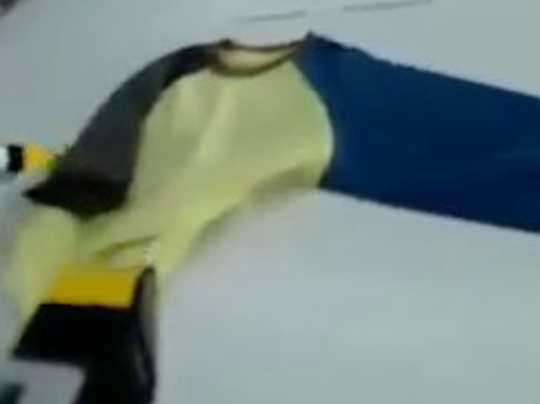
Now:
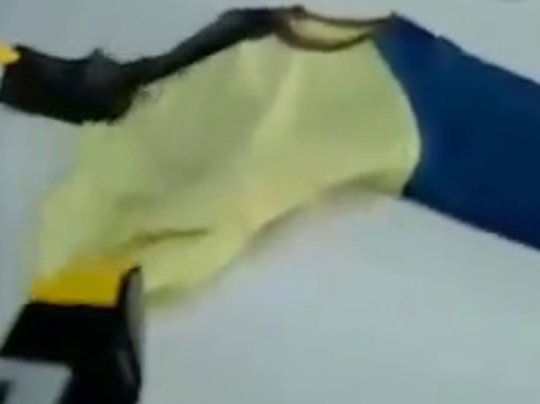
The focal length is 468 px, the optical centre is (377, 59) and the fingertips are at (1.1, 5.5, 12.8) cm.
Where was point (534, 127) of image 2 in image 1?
[439, 114]
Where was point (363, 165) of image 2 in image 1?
[285, 167]
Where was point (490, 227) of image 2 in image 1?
[406, 205]
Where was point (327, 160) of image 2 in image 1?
[255, 168]
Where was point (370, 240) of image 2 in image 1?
[297, 231]
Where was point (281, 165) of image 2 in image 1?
[216, 177]
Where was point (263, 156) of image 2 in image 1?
[200, 172]
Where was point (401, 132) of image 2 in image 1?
[317, 136]
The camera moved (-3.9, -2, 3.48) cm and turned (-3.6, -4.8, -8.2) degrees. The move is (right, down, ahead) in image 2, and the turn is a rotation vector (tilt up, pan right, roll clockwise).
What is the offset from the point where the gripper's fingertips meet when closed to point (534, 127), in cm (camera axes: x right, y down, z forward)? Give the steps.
Match in image 1: (439, 114)
Lens distortion: too large to triangulate
Depth ≈ 31.7 cm
Right of the camera ≈ 11.1 cm
Down from the camera ≈ 4.9 cm
From the fingertips = (right, down, depth) − fingertips = (11.1, 4.9, 31.7) − (1.1, 5.5, 12.8) = (10.0, -0.6, 18.9) cm
Would closing now pinch that exact spot? no
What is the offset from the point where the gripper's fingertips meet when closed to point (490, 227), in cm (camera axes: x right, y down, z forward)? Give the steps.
Match in image 1: (406, 205)
Lens distortion: too large to triangulate
Depth ≈ 25.7 cm
Right of the camera ≈ 6.6 cm
Down from the camera ≈ 9.9 cm
From the fingertips = (right, down, depth) − fingertips = (6.6, 9.9, 25.7) − (1.1, 5.5, 12.8) = (5.5, 4.4, 12.9) cm
Would closing now pinch that exact spot? no
